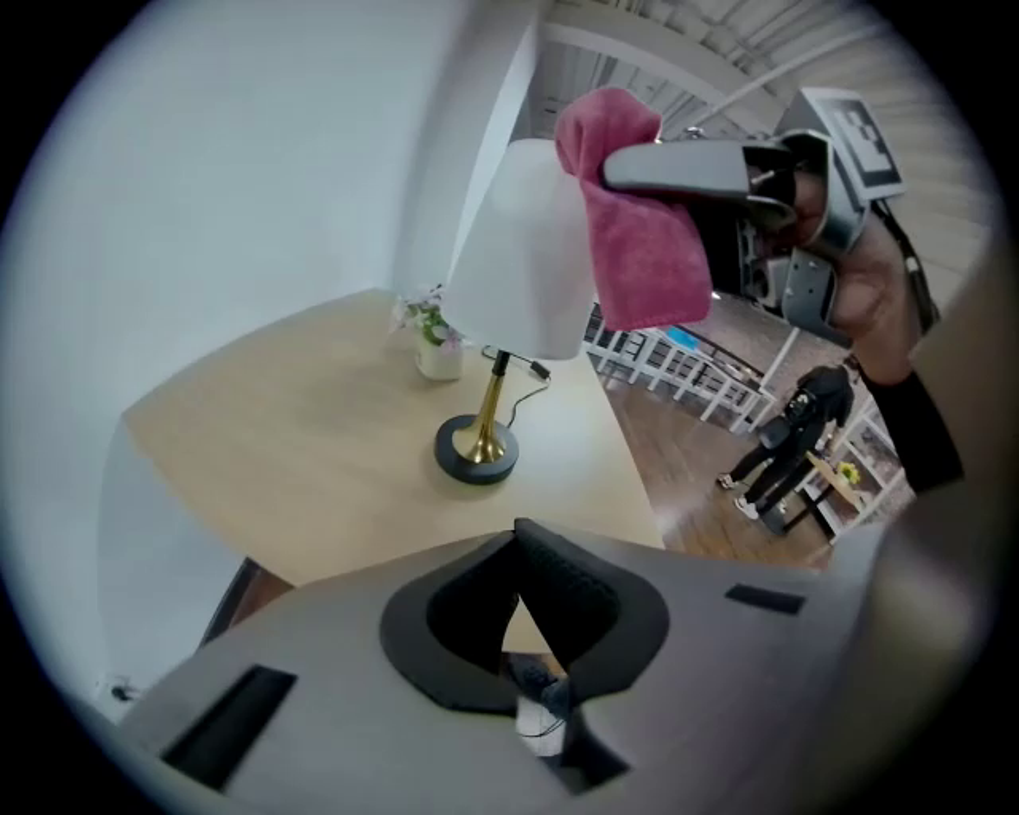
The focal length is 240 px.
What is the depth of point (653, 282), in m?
0.107
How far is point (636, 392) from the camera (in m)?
2.918
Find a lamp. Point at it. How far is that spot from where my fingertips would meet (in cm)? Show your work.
Where the fingertips would meet: at (527, 513), depth ≈ 11.0 cm
Lamp: at (521, 284), depth ≈ 17.6 cm
Ahead = object depth − fingertip depth = 17.6 − 11.0 = 6.6 cm
Right of the fingertips ≈ 0.0 cm
Down from the fingertips ≈ -14.6 cm
Straight-line distance = √(ahead² + right² + down²) = √(6.6² + 0.0² + (-14.6)²) = 16.0 cm
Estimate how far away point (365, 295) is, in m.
0.863
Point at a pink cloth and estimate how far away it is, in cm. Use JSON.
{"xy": [653, 279], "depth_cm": 10.7}
